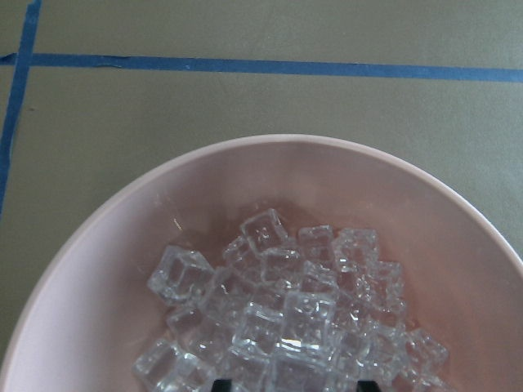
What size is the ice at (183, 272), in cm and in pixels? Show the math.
Real size ≈ 3.1 cm
Endpoints: (166, 304), (195, 251)
Size in the image = √((195 - 166)² + (304 - 251)²) = 60 px
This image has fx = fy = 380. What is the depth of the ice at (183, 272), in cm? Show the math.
Depth = focal length · real size / size in the image = 380 · 3.1 / 60 = 19.6 cm
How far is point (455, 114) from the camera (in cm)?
26.7
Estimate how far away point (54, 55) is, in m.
0.264
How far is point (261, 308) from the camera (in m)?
0.181
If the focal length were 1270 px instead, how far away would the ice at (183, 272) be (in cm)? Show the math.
Depth = focal length · real size / size in the image = 1270 · 3.1 / 60 = 65.6 cm
